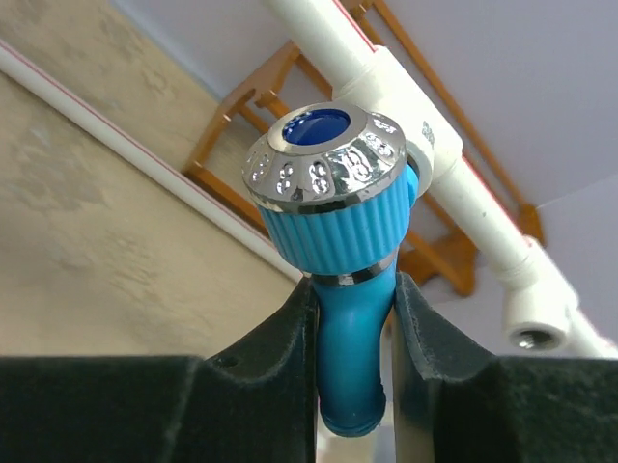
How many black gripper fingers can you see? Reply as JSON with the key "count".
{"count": 2}
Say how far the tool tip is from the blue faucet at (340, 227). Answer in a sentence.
The straight-line distance between the gripper tips and the blue faucet at (340, 227) is 6.1 centimeters.
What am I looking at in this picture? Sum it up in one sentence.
A black gripper is holding a bright blue, faucet-like object with a shiny chrome top, in front of white pipes and a piece of wooden furniture.
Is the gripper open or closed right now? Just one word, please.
Closed
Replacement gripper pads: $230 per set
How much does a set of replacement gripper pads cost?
A set of replacement gripper pads costs $230.
